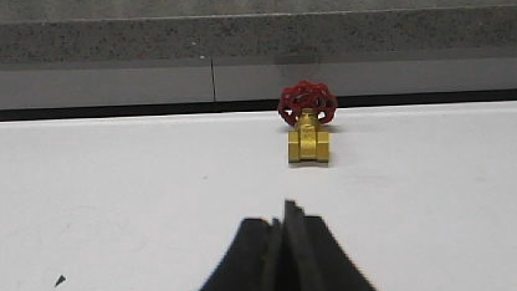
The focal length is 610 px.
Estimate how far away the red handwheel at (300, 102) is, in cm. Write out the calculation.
Physical span ~ 4.9 cm
Opposite edges: (279, 104), (335, 101)
Span in the image = sqrt((335 - 279)**2 + (104 - 101)**2) = 56 px
Distance = focal length * physical span / span in the image = 610 * 4.9 / 56 = 53.4 cm
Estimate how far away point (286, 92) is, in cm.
52.7
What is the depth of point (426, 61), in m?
0.566
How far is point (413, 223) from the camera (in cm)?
42.1
